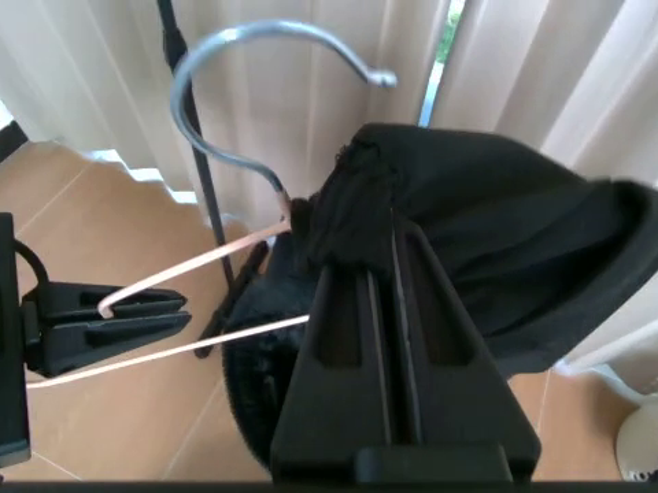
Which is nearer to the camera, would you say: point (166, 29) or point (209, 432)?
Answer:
Point (166, 29).
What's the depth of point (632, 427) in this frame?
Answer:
109.9 centimeters.
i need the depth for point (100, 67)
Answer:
117.2 centimeters.
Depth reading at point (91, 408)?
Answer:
116.8 centimeters.
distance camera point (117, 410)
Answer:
116.9 centimeters.
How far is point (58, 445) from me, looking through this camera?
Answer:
111.5 centimeters.
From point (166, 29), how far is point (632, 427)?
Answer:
135.3 centimeters.
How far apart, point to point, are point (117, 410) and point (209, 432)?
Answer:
24.8 centimeters.
